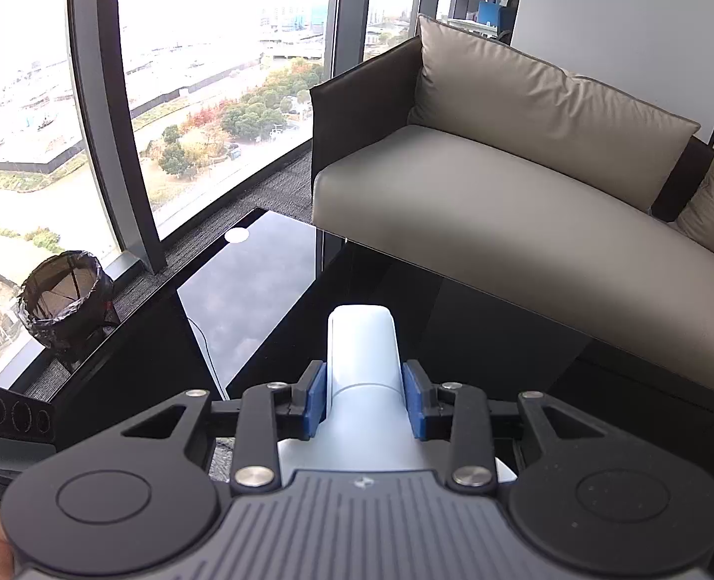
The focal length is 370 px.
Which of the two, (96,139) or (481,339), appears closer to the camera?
(481,339)

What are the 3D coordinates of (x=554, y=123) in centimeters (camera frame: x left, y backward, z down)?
(-64.3, -99.4, -54.1)

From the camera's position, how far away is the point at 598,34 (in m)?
0.952

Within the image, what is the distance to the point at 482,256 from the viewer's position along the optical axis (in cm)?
79.5

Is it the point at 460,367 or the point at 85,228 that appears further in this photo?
the point at 85,228

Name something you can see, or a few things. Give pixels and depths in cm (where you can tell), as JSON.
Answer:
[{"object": "dark bag", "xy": [63, 300]}, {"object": "white handle", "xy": [362, 350]}, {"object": "glossy black table", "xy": [267, 286], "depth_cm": 54.4}, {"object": "beige sofa", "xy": [541, 191], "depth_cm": 94.7}]

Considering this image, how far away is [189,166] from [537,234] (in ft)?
4.381

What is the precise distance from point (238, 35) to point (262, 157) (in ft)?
2.287

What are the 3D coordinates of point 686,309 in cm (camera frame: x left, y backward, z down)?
(-82.8, -65.5, 5.7)

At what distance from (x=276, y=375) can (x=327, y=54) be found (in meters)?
2.284

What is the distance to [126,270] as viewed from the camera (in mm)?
1174

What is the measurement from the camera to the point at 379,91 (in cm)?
99.9

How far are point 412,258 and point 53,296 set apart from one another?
105.8cm

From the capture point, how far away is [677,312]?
65.1 centimetres

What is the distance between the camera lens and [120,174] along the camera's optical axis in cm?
95.9

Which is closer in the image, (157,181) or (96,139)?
(96,139)

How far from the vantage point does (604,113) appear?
913 millimetres

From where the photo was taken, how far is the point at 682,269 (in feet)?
2.537
